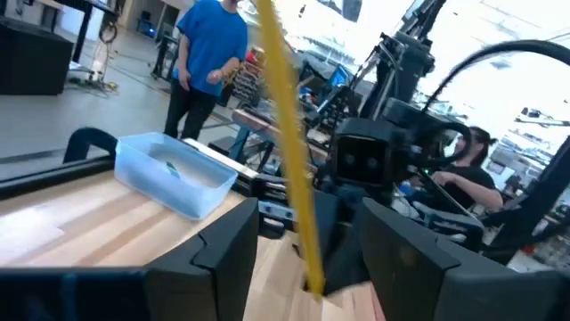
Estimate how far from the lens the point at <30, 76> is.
about 100.9 in
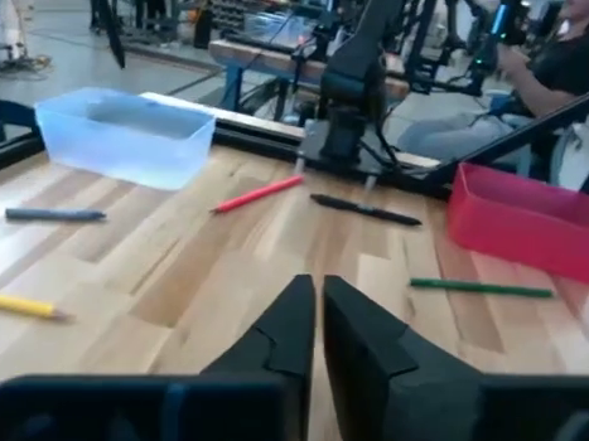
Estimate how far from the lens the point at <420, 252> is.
about 18.6 in
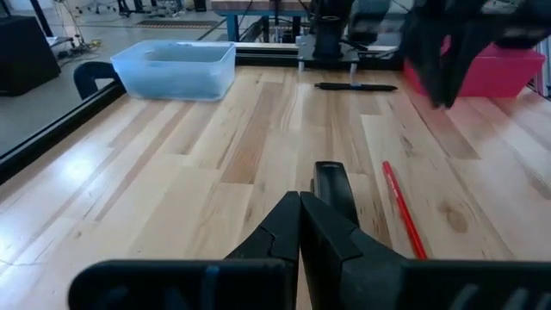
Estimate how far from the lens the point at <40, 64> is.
about 105.5 in
